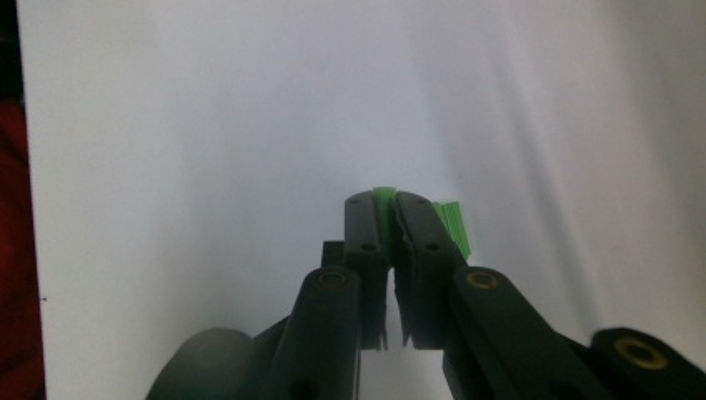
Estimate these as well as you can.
Operator: Is the spot at pixel [453, 165] farther from the camera than the spot at pixel [468, 337], or is it the other way around?
Robot: The spot at pixel [453, 165].
Operator: Which is closer to the camera if you compare the spot at pixel [210, 370] and the spot at pixel [568, 127]?
Robot: The spot at pixel [210, 370].
Operator: Distance of the spot at pixel [255, 200] from the lens? No need to be exact.
Robot: 17 centimetres.
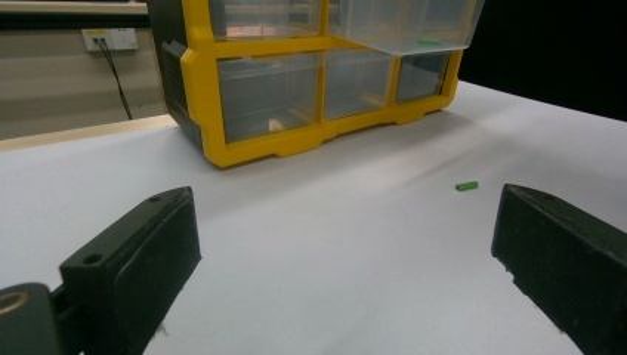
Operator: Is the spot at pixel [135, 164] farther from the camera than the wall socket at [110, 37], or is it the other way around?
Robot: The wall socket at [110, 37].
Operator: Which is closer to the camera if you compare the spot at pixel [456, 135] and the spot at pixel [59, 246]?
Robot: The spot at pixel [59, 246].
Operator: Distance of the spot at pixel [468, 311] from the lens? No need to be exact.
Robot: 19 centimetres.
